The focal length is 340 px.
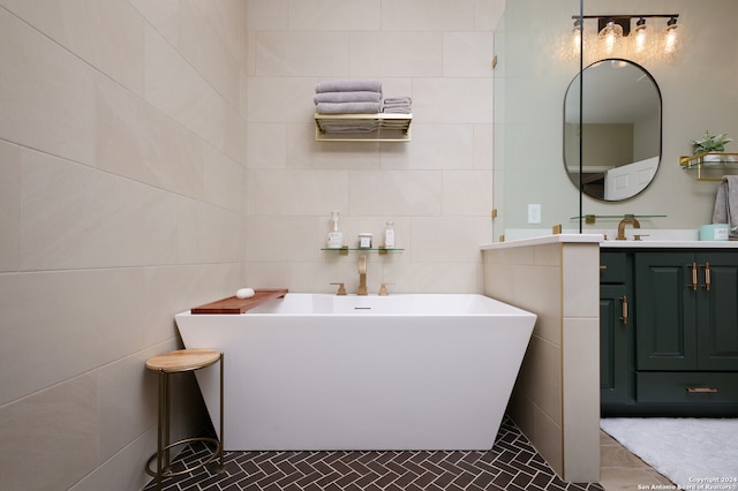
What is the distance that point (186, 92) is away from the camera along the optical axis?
5.17 feet

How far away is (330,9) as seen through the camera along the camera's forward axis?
236cm

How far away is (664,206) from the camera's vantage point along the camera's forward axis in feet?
7.63

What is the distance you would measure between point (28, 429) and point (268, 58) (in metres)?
2.33

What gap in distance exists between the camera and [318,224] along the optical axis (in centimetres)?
237

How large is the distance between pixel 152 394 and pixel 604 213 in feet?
9.14

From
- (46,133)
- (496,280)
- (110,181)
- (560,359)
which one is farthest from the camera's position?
(496,280)

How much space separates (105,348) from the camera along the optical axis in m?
1.08

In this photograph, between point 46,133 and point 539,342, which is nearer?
point 46,133

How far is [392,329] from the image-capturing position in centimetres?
141

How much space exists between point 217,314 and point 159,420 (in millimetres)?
452

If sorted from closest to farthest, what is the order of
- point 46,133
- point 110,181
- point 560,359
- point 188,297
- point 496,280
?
1. point 46,133
2. point 110,181
3. point 560,359
4. point 188,297
5. point 496,280

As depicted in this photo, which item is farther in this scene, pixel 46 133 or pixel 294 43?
pixel 294 43

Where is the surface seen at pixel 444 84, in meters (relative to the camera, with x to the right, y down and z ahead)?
(0.53, -1.12, 2.38)

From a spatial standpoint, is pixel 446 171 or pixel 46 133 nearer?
pixel 46 133

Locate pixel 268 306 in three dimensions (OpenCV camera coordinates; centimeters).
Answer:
(-63, 38, 213)

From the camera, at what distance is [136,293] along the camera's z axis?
123 cm

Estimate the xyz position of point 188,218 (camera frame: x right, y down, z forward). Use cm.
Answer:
(-84, -13, 159)

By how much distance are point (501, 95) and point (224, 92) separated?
5.74 ft

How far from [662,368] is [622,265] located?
0.57 meters

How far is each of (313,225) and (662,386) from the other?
86.8 inches

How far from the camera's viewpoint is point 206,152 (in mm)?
1782

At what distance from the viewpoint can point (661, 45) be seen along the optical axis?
7.73 feet
